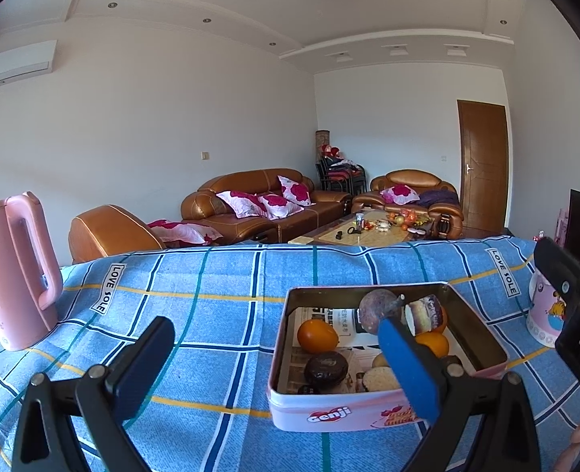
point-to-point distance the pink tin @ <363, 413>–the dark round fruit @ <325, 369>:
5 cm
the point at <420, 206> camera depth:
291 cm
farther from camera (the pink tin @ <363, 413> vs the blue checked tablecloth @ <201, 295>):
The blue checked tablecloth
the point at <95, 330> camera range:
24 cm
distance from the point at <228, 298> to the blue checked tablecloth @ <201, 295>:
4 cm
